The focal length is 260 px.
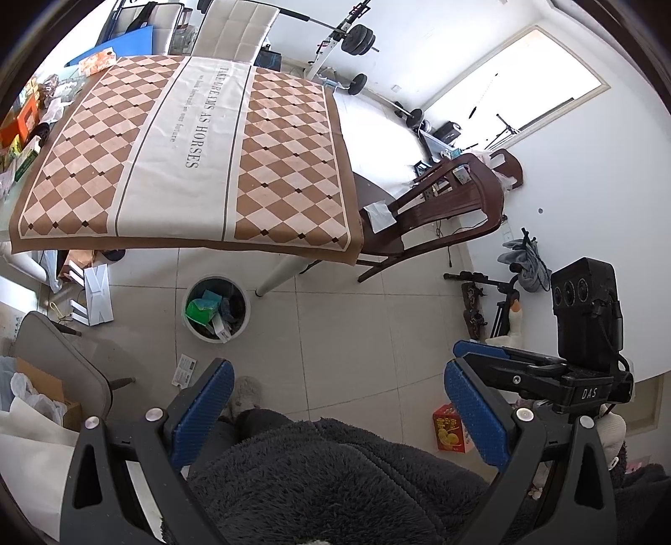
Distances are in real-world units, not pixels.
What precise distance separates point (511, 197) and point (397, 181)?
1007 millimetres

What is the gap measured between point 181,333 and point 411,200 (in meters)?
1.216

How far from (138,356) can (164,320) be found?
0.196 meters

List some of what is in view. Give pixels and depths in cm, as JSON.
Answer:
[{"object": "white round trash bin", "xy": [217, 308], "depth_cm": 83.4}, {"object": "red snack box", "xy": [453, 427], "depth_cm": 131.0}, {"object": "paper slip", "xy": [184, 369], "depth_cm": 86.9}, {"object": "dark wooden chair", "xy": [444, 206], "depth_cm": 101.0}, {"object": "crumpled tissue", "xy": [379, 216], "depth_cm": 110.5}, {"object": "checkered cloth", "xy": [188, 154], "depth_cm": 41.9}]

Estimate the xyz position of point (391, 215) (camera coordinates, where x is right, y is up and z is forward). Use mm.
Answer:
(250, 319, 1153)

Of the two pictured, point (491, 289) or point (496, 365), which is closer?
point (496, 365)

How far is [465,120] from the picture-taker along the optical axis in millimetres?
2533

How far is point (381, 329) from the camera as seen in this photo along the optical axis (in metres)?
1.447

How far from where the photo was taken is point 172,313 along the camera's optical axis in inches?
35.67

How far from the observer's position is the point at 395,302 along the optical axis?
156.2cm

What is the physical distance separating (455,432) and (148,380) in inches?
65.75

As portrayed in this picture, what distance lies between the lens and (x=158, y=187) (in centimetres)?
37.2

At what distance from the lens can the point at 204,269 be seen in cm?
103.2

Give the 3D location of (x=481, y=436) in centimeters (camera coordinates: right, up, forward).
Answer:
(5.5, -5.8, 7.4)

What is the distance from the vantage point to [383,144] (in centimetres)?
208.0

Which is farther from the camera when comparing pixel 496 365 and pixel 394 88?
pixel 394 88

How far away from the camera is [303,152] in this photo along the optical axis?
582 mm

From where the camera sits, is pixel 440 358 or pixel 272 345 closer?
pixel 272 345
